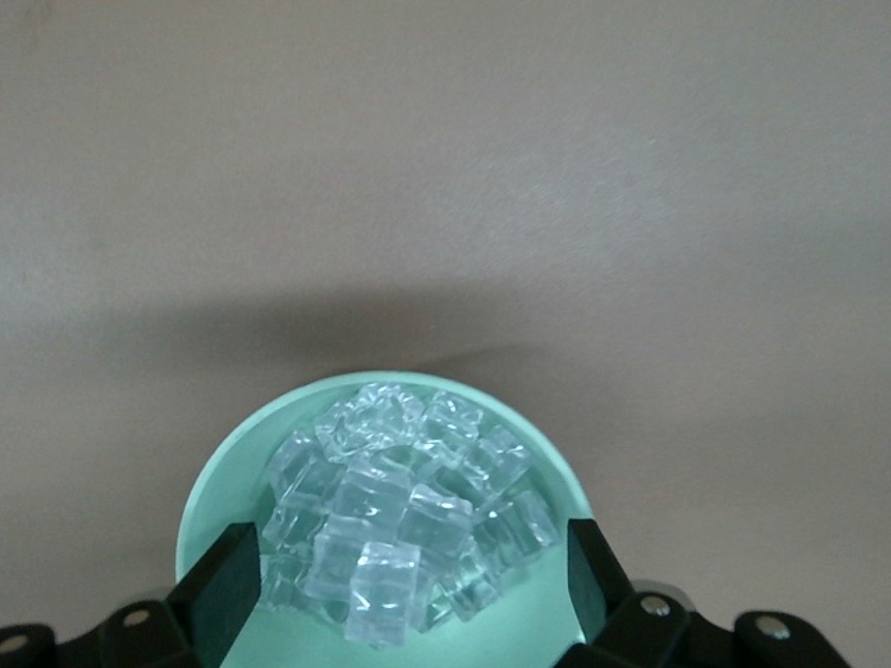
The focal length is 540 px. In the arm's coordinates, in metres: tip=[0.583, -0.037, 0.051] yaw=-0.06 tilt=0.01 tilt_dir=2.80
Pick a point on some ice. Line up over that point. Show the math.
Ice: pixel (384, 578)
Spot straight below the gripper: (419, 491)
Error right in the image ≈ -0.014 m
Error up in the image ≈ -0.033 m
Image right, in the arm's axes = (cos(yaw), sin(yaw)) = (cos(-0.06), sin(-0.06)) = (0.998, -0.060)
Image up, in the arm's axes = (-sin(yaw), cos(yaw)) = (0.060, 0.998)
Move = error right · image right + error up · image up = -0.014 · (0.998, -0.060) + (-0.033) · (0.060, 0.998) = (-0.016, -0.032) m
Target = tip + move = (0.583, -0.037) + (-0.016, -0.032) = (0.567, -0.069) m
Distance to move = √((-0.016)² + (-0.032)²) = 0.036 m
Already lined up (within 0.02 m)? 0.036 ≥ 0.02, so no
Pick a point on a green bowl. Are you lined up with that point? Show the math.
Green bowl: pixel (531, 626)
Spot straight below the gripper: (419, 491)
Error right in the image ≈ 0.040 m
Error up in the image ≈ -0.048 m
Image right, in the arm's axes = (cos(yaw), sin(yaw)) = (cos(-0.06), sin(-0.06)) = (0.998, -0.060)
Image up, in the arm's axes = (-sin(yaw), cos(yaw)) = (0.060, 0.998)
Move = error right · image right + error up · image up = 0.040 · (0.998, -0.060) + (-0.048) · (0.060, 0.998) = (0.037, -0.050) m
Target = tip + move = (0.583, -0.037) + (0.037, -0.050) = (0.620, -0.087) m
Distance to move = √(0.037² + (-0.050)²) = 0.062 m
Lined up (within 0.02 m)? 0.062 ≥ 0.02, so no
